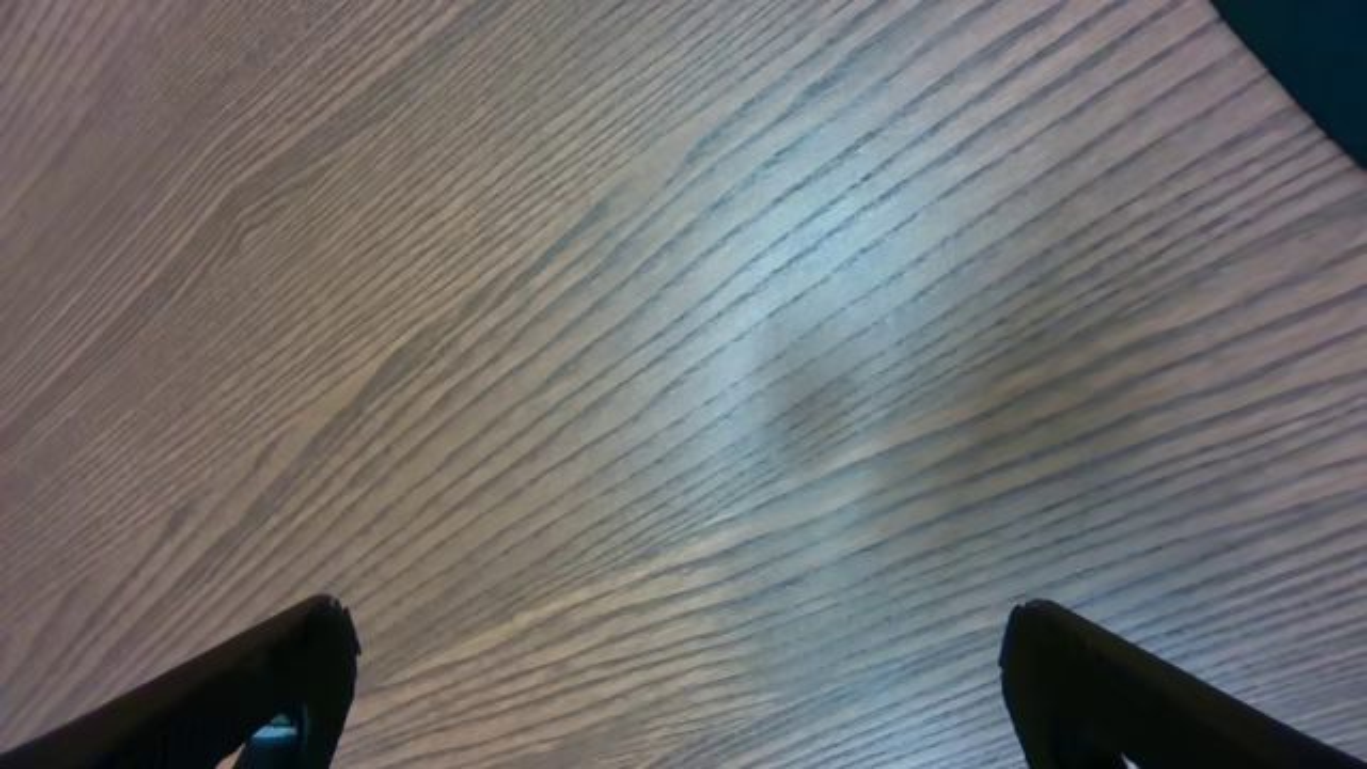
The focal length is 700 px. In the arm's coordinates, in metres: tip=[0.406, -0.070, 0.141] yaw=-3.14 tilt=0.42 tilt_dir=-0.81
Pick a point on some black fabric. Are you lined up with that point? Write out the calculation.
Black fabric: at (1303, 35)
Where the gripper would land: (807, 429)
Offset right in the picture ~ 0.126 m
Offset up in the picture ~ 0.114 m
Picture right, in the arm's axes = (cos(yaw), sin(yaw)) = (cos(-3.14), sin(-3.14)) = (-1.000, -0.002)
Picture up, in the arm's axes = (-sin(yaw), cos(yaw)) = (0.002, -1.000)
Move = offset right * picture right + offset up * picture up = 0.126 * (-1.000, -0.002) + 0.114 * (0.002, -1.000) = (-0.126, -0.114) m
Goal = tip + move = (0.406, -0.070) + (-0.126, -0.114) = (0.280, -0.184) m
Length of the move = sqrt((-0.126)**2 + (-0.114)**2) = 0.170 m
Lined up (within 0.02 m)? 0.170 >= 0.02, so no
